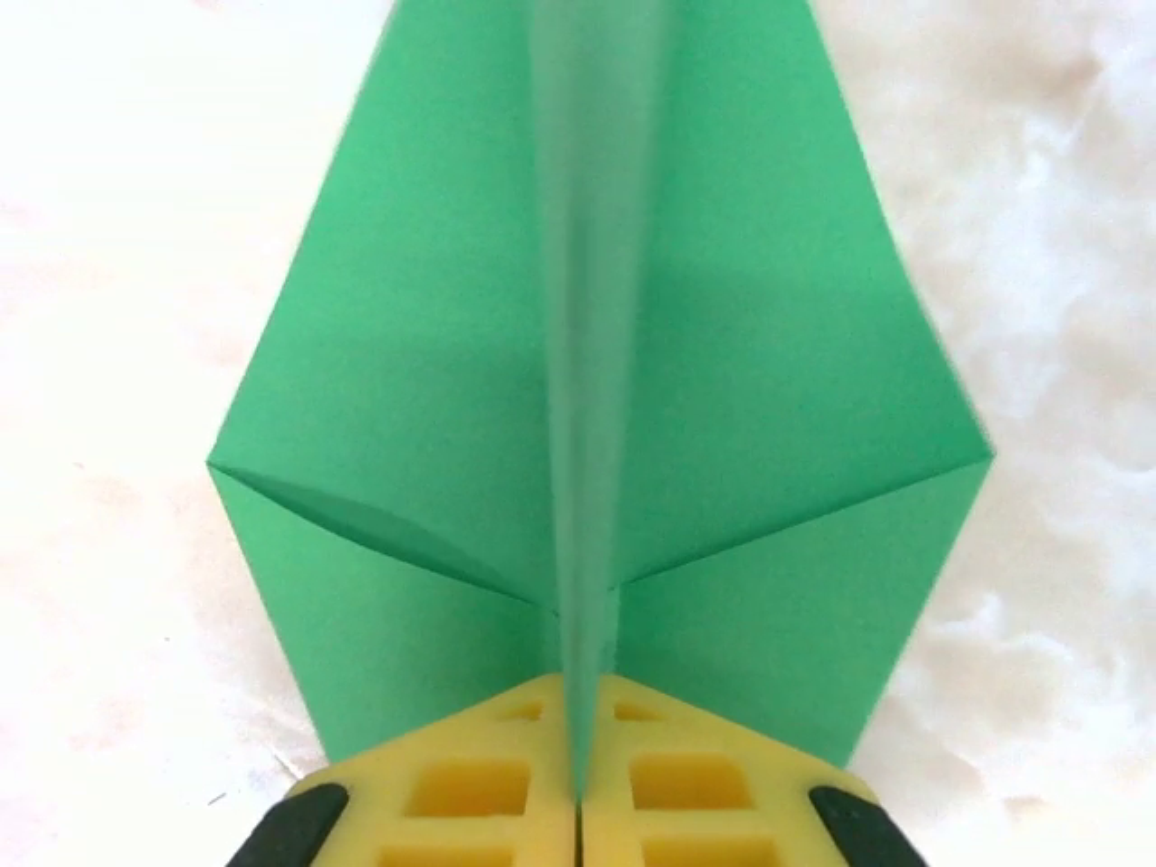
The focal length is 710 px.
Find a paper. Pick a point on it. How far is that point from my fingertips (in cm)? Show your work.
Where the fingertips would meet: pixel (583, 709), depth ≈ 9.3 cm
Paper: pixel (600, 398), depth ≈ 10.2 cm
Ahead = object depth - fingertip depth = 10.2 - 9.3 = 0.9 cm
Right of the fingertips ≈ 0.3 cm
Down from the fingertips ≈ -4.1 cm
Distance = sqrt(ahead^2 + right^2 + down^2) = sqrt(0.9^2 + 0.3^2 + (-4.1)^2) = 4.2 cm
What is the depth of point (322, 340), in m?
0.10
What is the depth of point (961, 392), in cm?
10.6
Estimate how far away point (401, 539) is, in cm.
10.0
